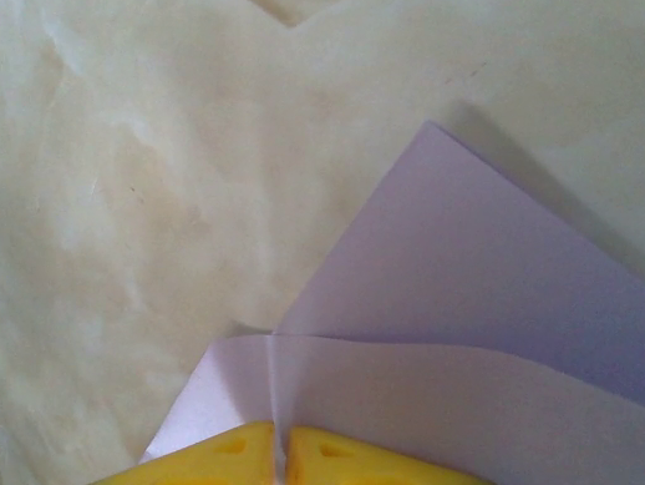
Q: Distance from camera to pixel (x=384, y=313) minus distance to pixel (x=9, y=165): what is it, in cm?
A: -5.3 centimeters
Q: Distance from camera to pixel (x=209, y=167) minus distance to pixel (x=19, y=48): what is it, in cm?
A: -2.8 centimeters
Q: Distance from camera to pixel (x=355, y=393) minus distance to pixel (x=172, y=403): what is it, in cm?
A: -2.6 centimeters
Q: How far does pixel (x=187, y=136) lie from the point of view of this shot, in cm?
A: 9.5 centimeters
